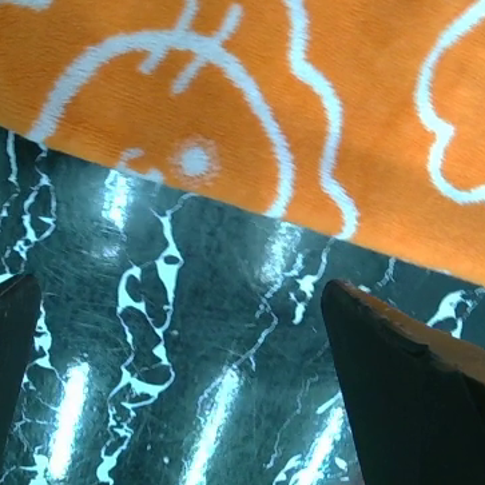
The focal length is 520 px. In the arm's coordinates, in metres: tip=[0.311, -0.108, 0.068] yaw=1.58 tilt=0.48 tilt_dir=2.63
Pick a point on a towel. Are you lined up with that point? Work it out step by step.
Towel: at (366, 74)
Spot straight below the gripper: (142, 210)
Gap right in the image ≈ 0.081 m
Gap up in the image ≈ 0.051 m
Image right, in the arm's axes = (cos(yaw), sin(yaw)) = (cos(1.58), sin(1.58)) = (-0.009, 1.000)
Image up, in the arm's axes = (-sin(yaw), cos(yaw)) = (-1.000, -0.009)
Move = gap right · image right + gap up · image up = 0.081 · (-0.009, 1.000) + 0.051 · (-1.000, -0.009) = (-0.052, 0.081) m
Target = tip + move = (0.311, -0.108) + (-0.052, 0.081) = (0.259, -0.027) m
Distance to move = √((-0.052)² + 0.081²) = 0.096 m
Lined up (within 0.02 m)? 0.096 ≥ 0.02, so no
